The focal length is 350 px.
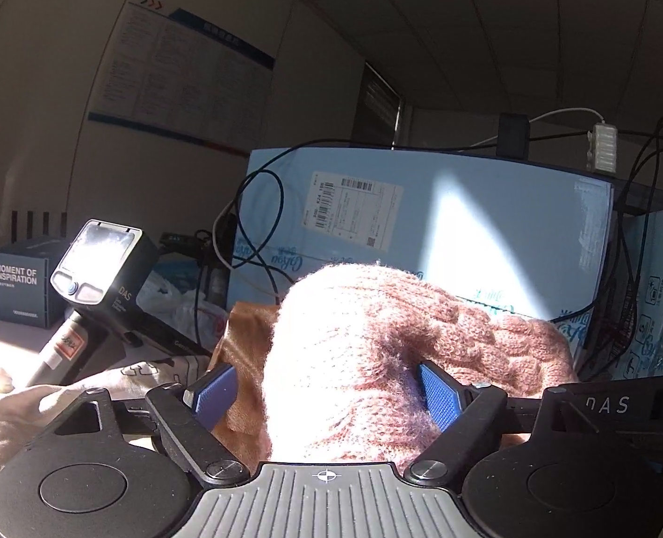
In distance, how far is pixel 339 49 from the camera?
8.777 ft

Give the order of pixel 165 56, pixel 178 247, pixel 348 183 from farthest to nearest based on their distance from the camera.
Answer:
pixel 165 56, pixel 178 247, pixel 348 183

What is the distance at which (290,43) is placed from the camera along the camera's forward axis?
2.204 metres

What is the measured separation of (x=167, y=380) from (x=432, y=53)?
10.952ft

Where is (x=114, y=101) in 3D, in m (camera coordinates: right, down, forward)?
(-1.074, -0.851, 1.345)

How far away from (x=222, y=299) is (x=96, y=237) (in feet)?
0.906

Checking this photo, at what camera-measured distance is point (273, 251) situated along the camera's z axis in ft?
1.528

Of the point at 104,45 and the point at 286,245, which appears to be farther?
the point at 104,45

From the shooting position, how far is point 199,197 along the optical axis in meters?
1.955

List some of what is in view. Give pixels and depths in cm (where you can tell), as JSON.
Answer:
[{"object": "pink knit sweater", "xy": [373, 350], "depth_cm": 12.2}, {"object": "dark small box", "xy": [18, 283]}, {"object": "big blue carton", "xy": [421, 224], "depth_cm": 34.8}]

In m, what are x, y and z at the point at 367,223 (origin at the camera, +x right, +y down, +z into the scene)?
(0.040, -0.050, 0.385)

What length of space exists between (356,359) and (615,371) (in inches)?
13.31

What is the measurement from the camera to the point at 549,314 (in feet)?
0.879

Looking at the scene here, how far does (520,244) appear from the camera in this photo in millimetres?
286

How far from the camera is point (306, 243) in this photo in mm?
435

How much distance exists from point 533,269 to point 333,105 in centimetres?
291.8

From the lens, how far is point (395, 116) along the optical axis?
391.7 cm

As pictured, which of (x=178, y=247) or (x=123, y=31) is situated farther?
(x=123, y=31)
